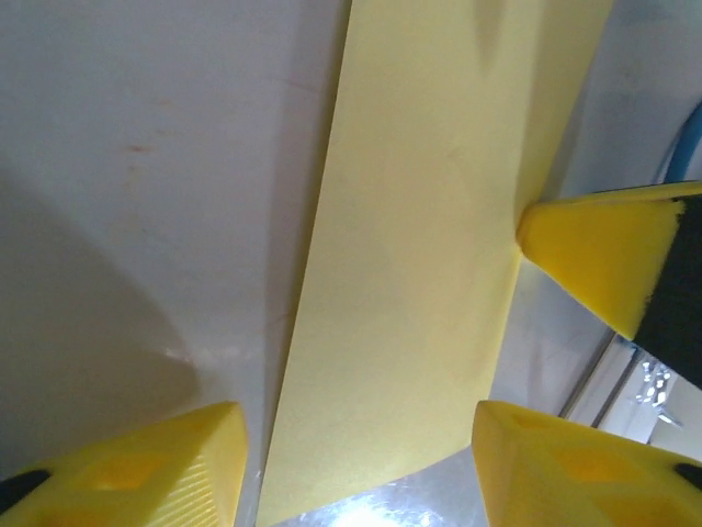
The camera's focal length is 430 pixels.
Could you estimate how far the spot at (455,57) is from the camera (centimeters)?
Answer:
10.2 centimeters
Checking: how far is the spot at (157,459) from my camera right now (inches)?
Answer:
2.8 inches
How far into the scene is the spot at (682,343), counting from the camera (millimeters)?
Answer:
99 millimeters
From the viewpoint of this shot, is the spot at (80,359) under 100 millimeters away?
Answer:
yes
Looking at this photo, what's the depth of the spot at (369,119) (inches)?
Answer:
3.6 inches
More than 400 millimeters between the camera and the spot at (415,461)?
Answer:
no
